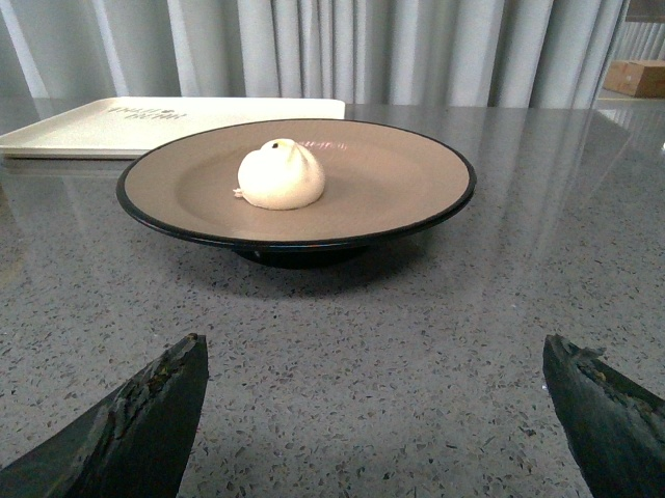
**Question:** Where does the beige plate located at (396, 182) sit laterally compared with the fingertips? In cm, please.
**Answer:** 3.9cm to the right.

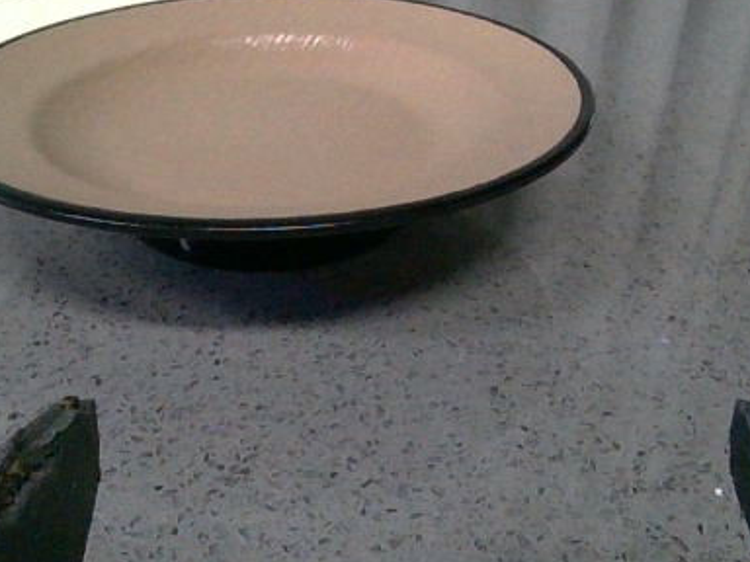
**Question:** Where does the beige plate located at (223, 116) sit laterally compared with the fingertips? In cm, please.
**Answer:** 5.5cm to the left.

